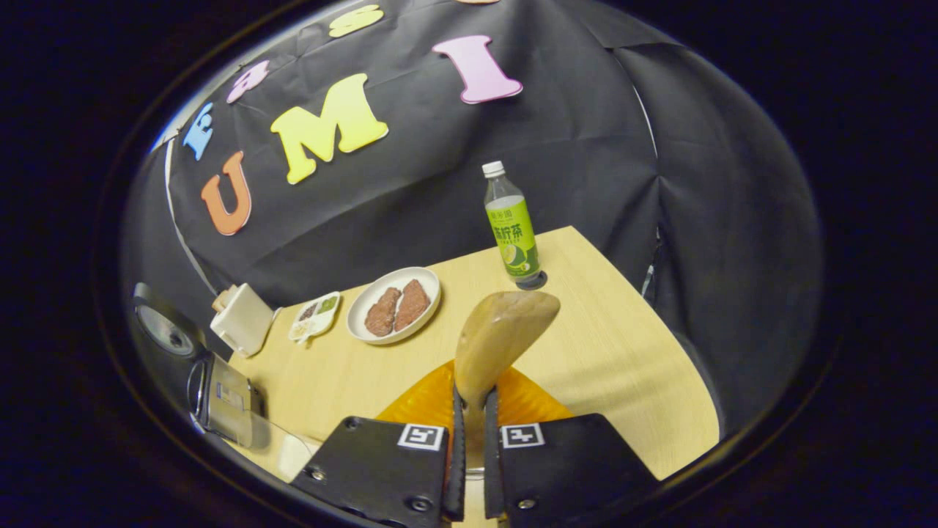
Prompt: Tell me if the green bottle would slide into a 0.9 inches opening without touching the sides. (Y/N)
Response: N.

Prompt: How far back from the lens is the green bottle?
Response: ~12.2 inches.

